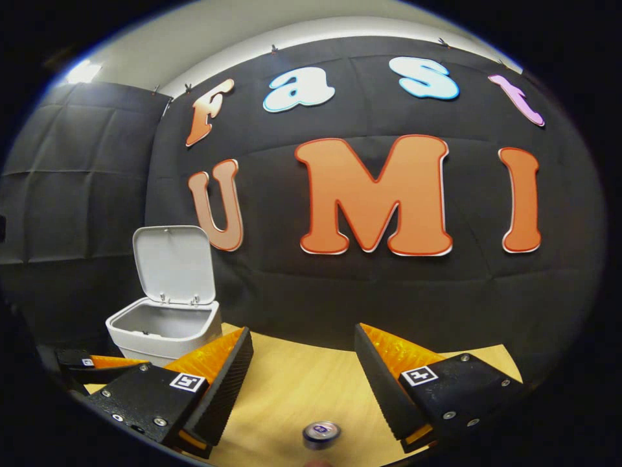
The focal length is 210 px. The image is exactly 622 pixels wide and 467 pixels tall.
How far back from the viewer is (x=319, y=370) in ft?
1.512

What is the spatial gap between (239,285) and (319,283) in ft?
0.935

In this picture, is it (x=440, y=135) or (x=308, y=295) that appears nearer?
(x=440, y=135)

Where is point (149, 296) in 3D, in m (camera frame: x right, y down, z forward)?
(-0.380, 0.167, 0.355)

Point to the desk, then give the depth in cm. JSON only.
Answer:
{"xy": [294, 382], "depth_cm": 40.5}

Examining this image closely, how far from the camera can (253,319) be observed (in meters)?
0.646

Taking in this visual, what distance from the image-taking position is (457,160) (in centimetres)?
35.5

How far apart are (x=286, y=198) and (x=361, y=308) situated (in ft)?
1.253

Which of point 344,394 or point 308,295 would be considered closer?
point 344,394

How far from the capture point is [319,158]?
468mm

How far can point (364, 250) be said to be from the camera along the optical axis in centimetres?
46.4

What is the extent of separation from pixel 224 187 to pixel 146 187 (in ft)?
1.771

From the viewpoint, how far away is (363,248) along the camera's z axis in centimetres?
46.2

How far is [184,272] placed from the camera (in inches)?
15.02

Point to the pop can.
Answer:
(321, 433)

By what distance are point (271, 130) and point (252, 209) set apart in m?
0.273

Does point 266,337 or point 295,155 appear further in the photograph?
point 266,337

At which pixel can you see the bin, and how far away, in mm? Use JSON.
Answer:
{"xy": [164, 327], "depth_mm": 363}

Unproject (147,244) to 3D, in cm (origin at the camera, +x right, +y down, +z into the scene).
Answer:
(-36.0, 2.5, 35.0)

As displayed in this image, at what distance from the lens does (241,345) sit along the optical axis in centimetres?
11.2
